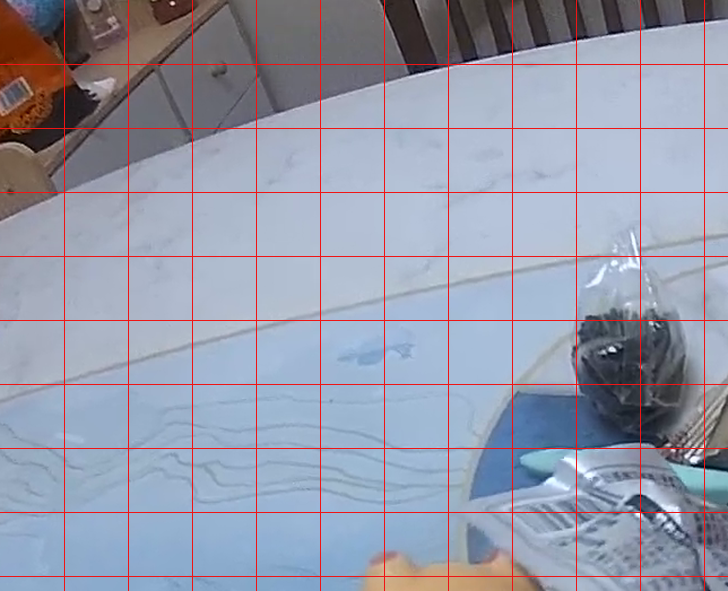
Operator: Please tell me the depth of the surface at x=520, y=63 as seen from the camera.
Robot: 60.4 centimetres
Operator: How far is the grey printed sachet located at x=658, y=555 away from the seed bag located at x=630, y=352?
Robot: 8.9 centimetres
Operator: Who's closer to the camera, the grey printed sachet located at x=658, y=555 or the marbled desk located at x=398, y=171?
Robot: The grey printed sachet
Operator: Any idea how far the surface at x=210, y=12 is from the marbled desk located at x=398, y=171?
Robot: 79.3 centimetres
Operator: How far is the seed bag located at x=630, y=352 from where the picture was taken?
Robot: 26.2 centimetres
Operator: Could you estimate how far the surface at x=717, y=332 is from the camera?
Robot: 30.3 centimetres
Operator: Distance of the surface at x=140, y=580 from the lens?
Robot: 30.6 centimetres
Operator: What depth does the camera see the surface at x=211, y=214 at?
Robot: 57.1 centimetres
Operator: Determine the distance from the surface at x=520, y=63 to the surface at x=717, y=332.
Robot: 35.4 centimetres
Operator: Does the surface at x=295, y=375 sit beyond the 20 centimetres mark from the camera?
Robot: Yes
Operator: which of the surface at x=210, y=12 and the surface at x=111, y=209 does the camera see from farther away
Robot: The surface at x=210, y=12
